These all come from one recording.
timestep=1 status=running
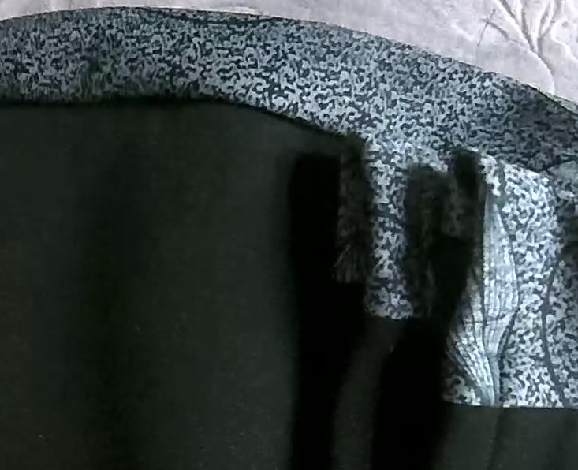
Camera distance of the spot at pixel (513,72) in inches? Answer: 5.5
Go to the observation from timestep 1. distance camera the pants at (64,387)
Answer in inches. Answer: 3.9
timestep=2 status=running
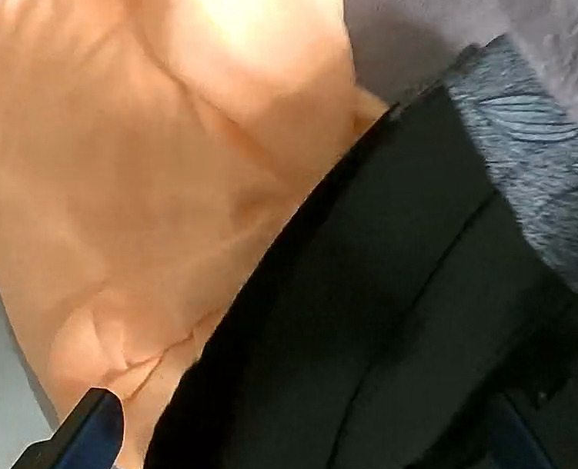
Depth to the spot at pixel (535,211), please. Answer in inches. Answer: 5.9
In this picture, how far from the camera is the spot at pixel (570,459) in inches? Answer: 3.0
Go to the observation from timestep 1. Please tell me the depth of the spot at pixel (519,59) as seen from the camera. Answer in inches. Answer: 5.6
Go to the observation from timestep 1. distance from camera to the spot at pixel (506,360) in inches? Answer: 3.5
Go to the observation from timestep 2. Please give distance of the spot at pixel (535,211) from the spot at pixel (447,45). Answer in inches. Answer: 3.3
